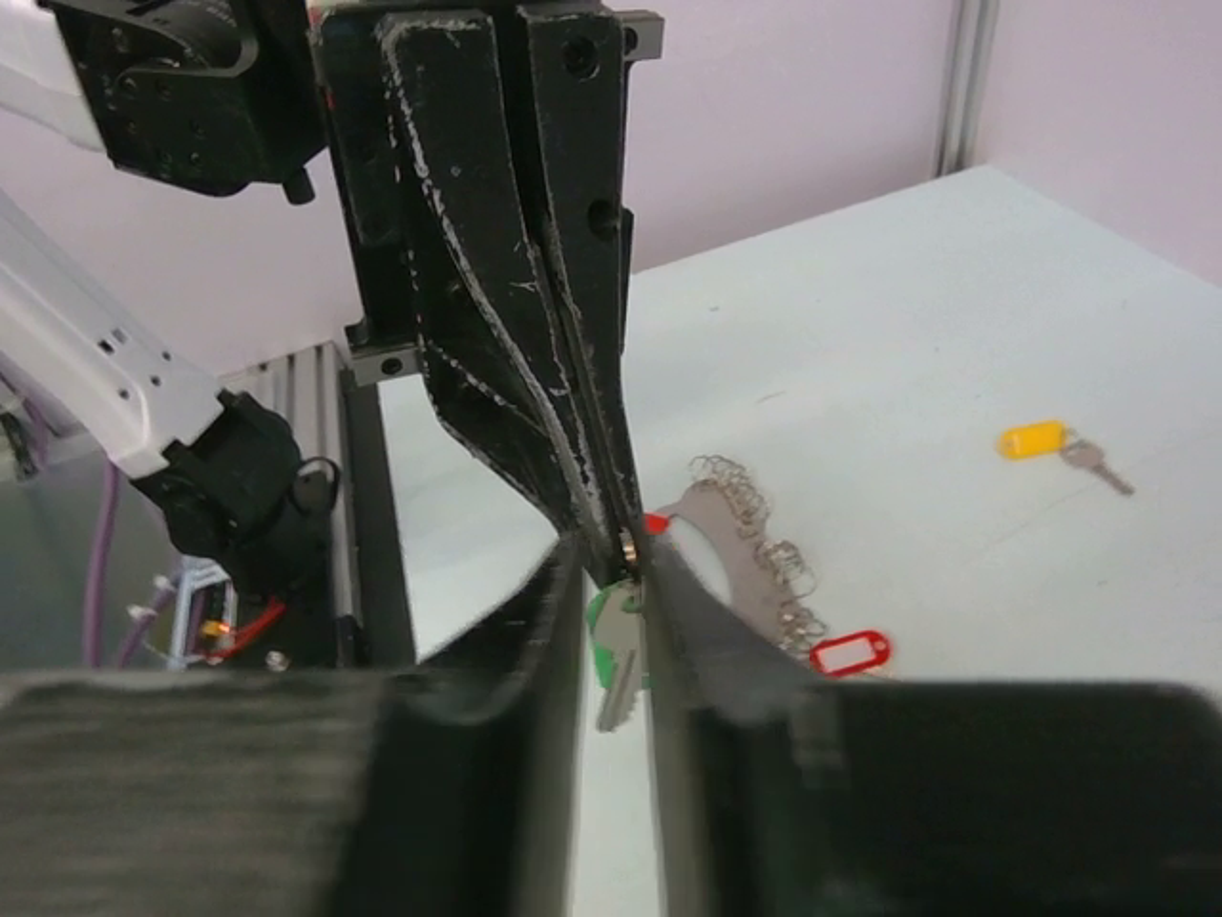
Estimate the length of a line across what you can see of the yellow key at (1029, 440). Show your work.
Real size: about 4.9 cm
Edge pixels: (997, 448), (1068, 432)
Size in the image = sqrt((1068 - 997)^2 + (448 - 432)^2) = 73 px
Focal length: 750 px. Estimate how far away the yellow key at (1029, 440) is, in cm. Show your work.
Distance = focal length * real size / size in the image = 750 * 4.9 / 73 = 50.3 cm
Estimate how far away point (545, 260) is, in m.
0.165
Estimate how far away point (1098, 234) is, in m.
0.690
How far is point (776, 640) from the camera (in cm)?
44.8
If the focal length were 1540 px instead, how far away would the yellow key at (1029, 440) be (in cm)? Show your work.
Distance = focal length * real size / size in the image = 1540 * 4.9 / 73 = 103.4 cm
